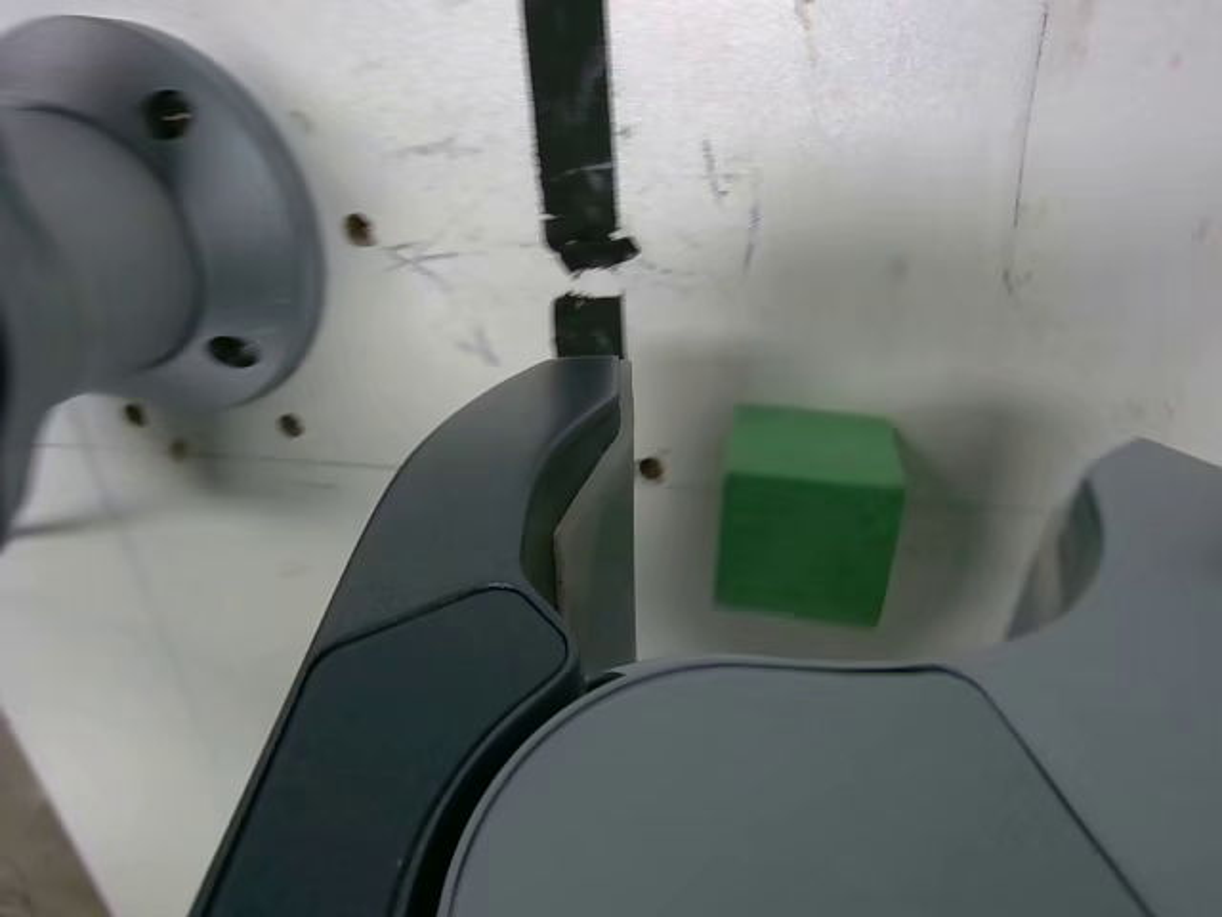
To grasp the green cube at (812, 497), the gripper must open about four centimetres.
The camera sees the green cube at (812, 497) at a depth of fifteen centimetres.
